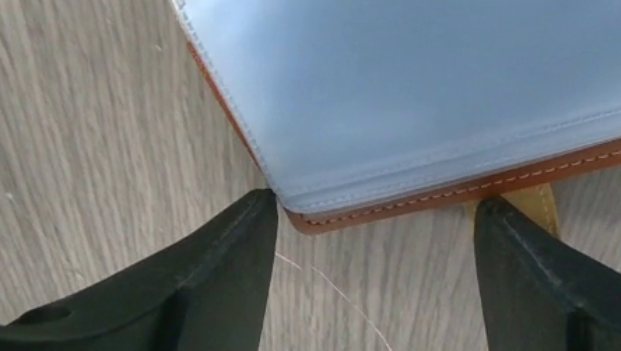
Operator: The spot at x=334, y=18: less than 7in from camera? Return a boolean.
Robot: true
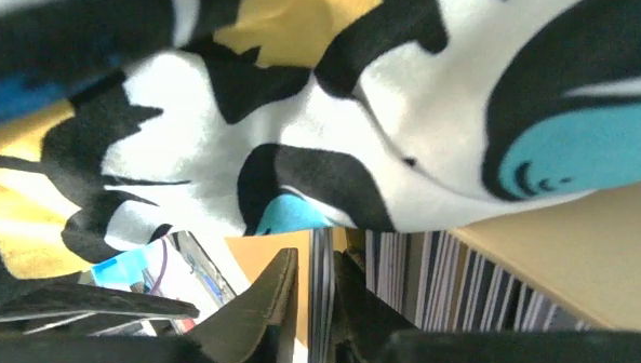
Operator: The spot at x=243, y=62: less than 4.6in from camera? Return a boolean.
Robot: true
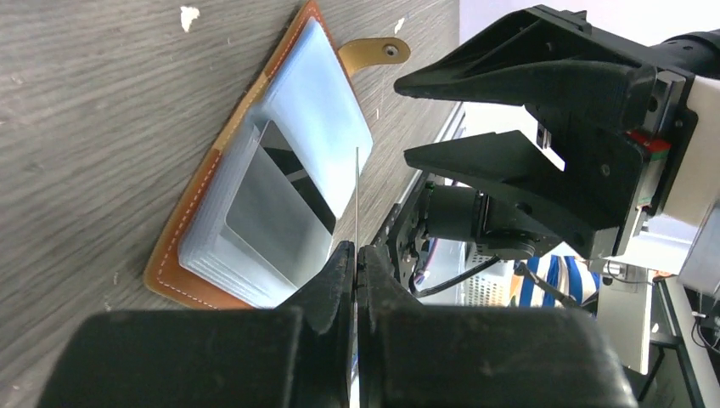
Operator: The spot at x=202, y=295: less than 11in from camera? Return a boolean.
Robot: true
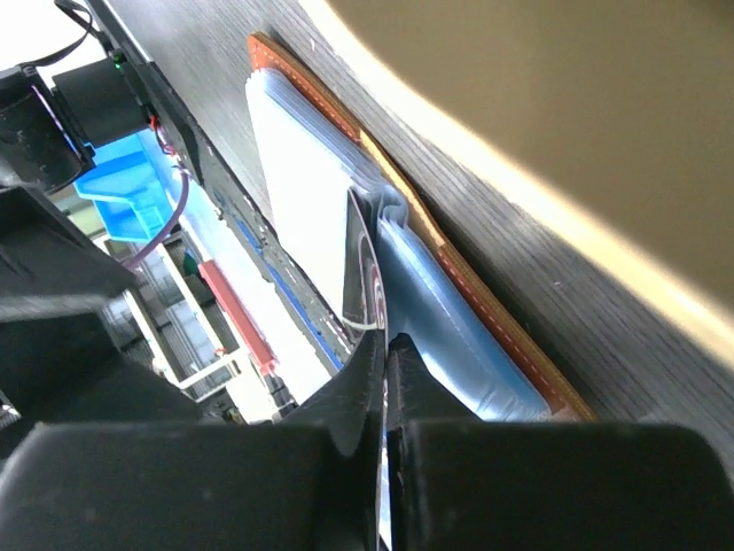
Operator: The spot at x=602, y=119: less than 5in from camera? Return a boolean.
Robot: true
